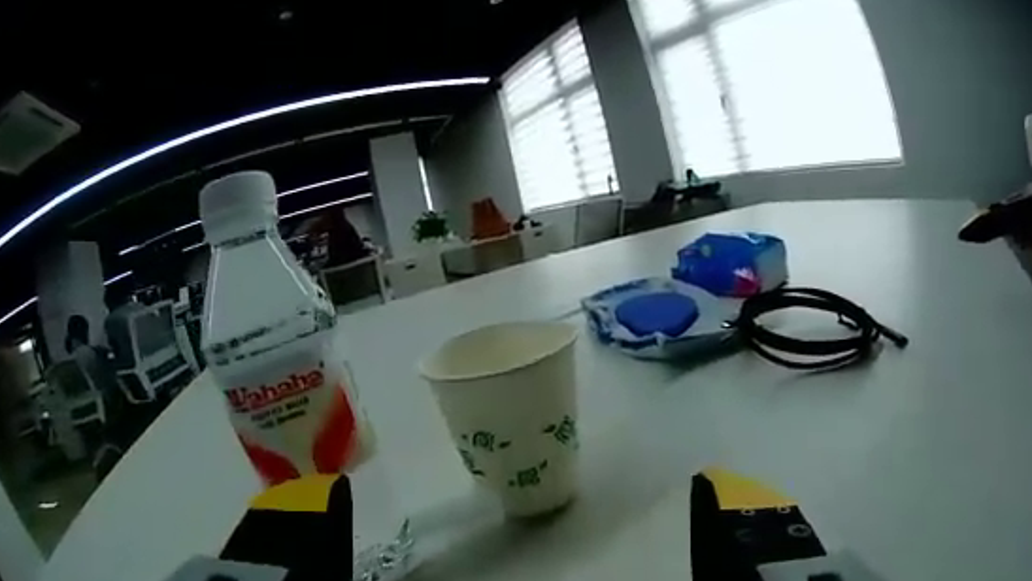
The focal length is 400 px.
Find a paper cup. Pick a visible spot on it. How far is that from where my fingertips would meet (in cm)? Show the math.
Where the fingertips would meet: pixel (527, 445), depth ≈ 12.4 cm
Paper cup: pixel (502, 378), depth ≈ 15.5 cm
Forward = object depth − fingertip depth = 15.5 − 12.4 = 3.1 cm
Right of the fingertips ≈ -1.0 cm
Down from the fingertips ≈ -1.6 cm
Distance = √(forward² + right² + down²) = √(3.1² + (-1.0)² + (-1.6)²) = 3.6 cm
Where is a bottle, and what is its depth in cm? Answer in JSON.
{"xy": [266, 315], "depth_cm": 11.8}
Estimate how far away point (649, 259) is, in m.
0.787
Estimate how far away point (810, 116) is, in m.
1.853
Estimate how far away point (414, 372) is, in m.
0.423
